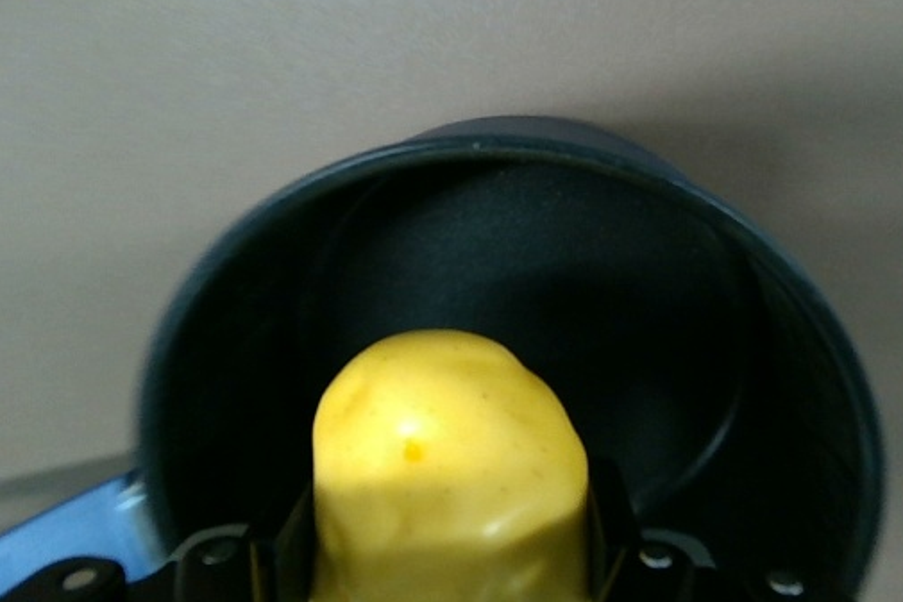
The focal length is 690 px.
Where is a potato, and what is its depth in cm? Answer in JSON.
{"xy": [451, 465], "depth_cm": 13.3}
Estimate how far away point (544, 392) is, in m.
0.151
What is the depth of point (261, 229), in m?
0.172
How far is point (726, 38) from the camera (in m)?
0.210
